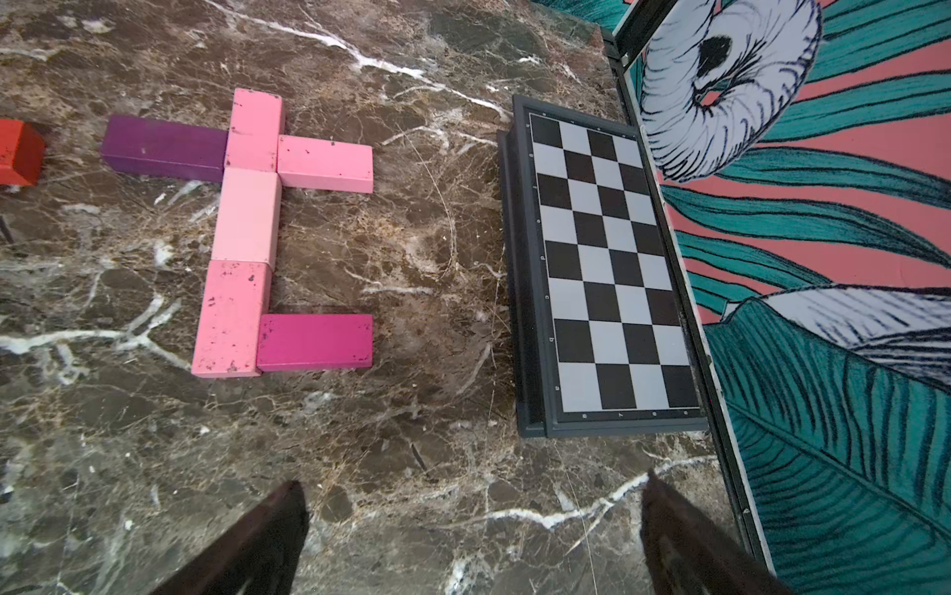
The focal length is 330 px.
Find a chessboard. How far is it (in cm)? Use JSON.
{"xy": [607, 267], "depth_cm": 25.0}
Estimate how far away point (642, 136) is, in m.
0.459
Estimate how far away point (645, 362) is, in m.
0.235
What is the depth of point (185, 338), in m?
0.186
